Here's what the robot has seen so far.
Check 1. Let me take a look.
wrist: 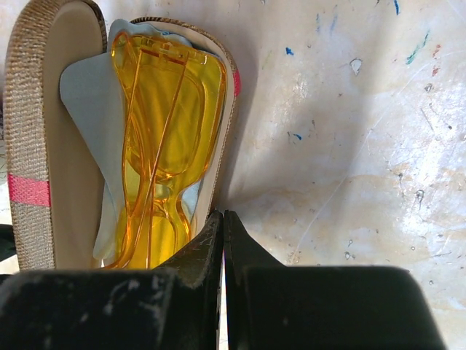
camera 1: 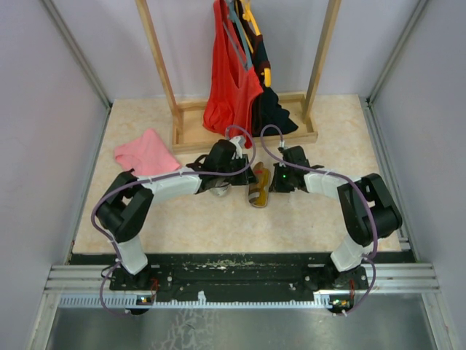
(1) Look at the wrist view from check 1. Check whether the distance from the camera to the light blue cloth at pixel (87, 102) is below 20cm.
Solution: yes
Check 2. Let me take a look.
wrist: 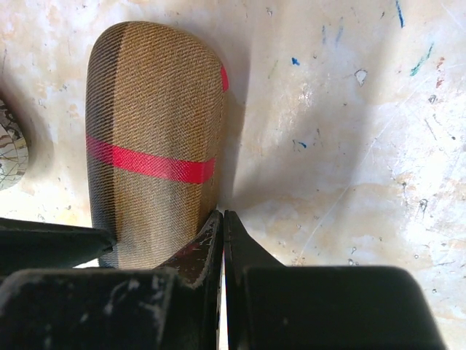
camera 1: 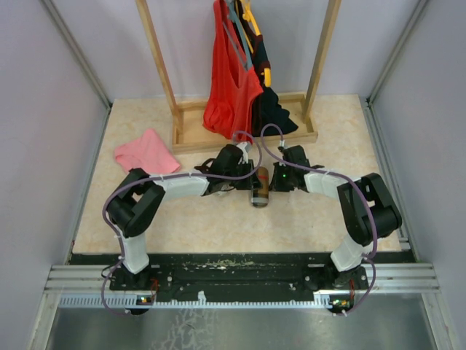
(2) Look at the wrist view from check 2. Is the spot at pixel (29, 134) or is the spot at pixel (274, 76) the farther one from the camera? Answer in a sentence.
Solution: Of the spot at pixel (29, 134) and the spot at pixel (274, 76), the one with the larger depth is the spot at pixel (29, 134).
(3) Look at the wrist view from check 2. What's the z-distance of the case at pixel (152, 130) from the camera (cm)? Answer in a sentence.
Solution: Along the camera's viewing axis, the case at pixel (152, 130) is 11.0cm out.
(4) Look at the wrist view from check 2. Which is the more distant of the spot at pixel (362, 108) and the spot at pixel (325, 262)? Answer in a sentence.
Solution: Of the spot at pixel (362, 108) and the spot at pixel (325, 262), the camera is farther from the spot at pixel (325, 262).
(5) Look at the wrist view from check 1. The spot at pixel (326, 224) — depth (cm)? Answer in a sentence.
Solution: The photo places the spot at pixel (326, 224) at a depth of 13.2cm.
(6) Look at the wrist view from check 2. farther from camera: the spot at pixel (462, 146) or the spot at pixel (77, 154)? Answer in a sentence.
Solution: Checking the spot at pixel (462, 146) against the spot at pixel (77, 154), the farther from the camera turns out to be the spot at pixel (77, 154).
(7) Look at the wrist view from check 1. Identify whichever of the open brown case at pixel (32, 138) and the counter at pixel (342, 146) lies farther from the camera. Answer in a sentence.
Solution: Checking the open brown case at pixel (32, 138) against the counter at pixel (342, 146), the farther from the camera turns out to be the counter.
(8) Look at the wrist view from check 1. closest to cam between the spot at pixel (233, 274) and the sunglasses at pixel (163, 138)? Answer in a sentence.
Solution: Comparing the spot at pixel (233, 274) and the sunglasses at pixel (163, 138), the smaller distance from the camera belongs to the spot at pixel (233, 274).
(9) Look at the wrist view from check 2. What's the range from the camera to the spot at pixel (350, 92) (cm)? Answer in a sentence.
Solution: In camera coordinates, the spot at pixel (350, 92) has a depth of 11.0cm.
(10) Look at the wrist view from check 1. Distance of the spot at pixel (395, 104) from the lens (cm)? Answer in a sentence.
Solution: The spot at pixel (395, 104) has a depth from the camera of 10.4cm.
